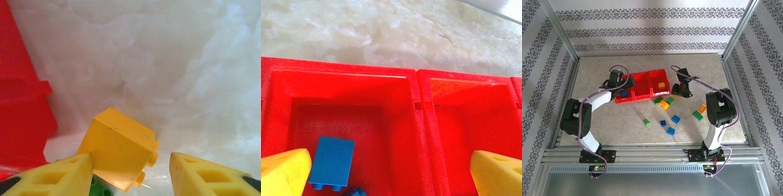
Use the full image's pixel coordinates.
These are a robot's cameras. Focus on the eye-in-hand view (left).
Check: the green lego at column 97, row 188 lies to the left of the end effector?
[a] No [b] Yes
[b]

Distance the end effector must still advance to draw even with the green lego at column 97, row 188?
13 mm.

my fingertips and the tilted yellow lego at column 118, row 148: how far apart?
11 mm.

